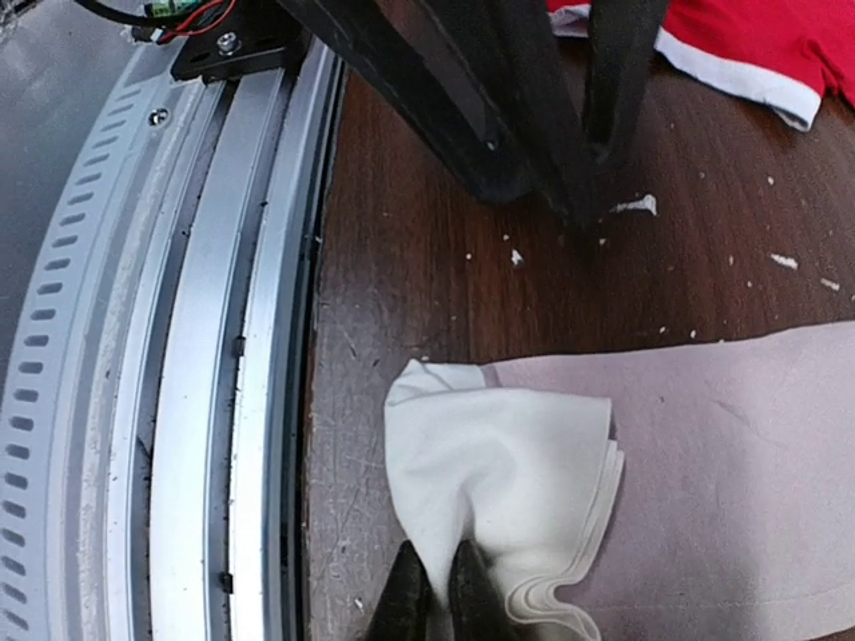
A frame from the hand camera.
The side offset from the fingertips to the pink cloth at (x=728, y=546) works out to 7.9 cm to the right.
